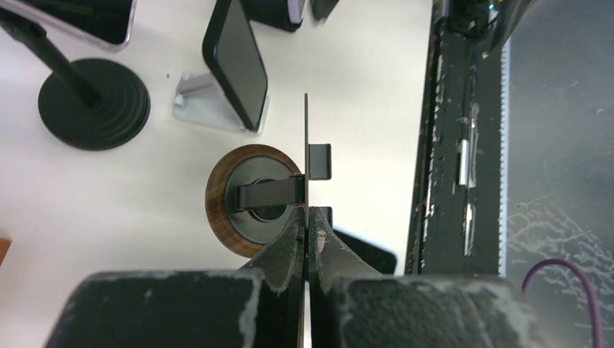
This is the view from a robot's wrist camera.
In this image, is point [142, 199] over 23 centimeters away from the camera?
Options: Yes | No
Yes
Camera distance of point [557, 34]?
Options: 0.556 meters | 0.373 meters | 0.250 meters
0.556 meters
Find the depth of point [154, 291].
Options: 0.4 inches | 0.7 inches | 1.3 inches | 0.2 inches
1.3 inches
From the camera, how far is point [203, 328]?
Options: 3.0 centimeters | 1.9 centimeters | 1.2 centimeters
3.0 centimeters
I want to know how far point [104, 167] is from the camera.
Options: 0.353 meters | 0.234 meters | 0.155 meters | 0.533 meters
0.353 meters
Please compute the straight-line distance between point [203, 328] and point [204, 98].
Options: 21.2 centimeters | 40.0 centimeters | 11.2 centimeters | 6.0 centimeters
40.0 centimeters
